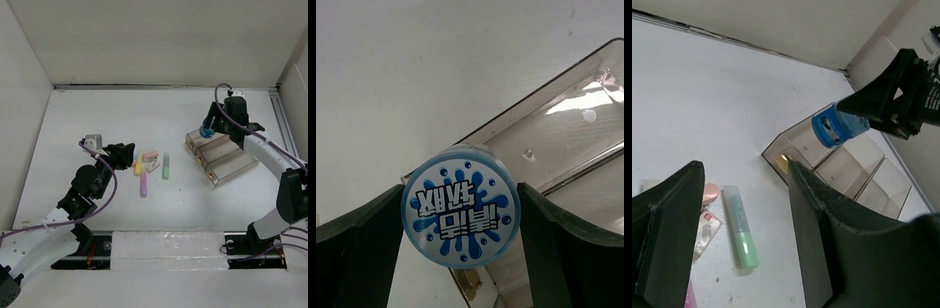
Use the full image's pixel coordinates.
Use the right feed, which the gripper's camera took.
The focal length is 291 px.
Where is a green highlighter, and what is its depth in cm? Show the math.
Pixel: (741, 227)
Edge pixels: (730, 185), (750, 268)
Span in the image = sqrt((750 - 730)^2 + (268 - 185)^2) = 85 px
Physical span ≈ 11.9 cm
Distance from the camera = focal length * physical span / span in the image = 291 * 11.9 / 85 = 40.7 cm
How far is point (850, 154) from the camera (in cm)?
65.2
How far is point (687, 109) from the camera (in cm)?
49.1
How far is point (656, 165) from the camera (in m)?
0.396
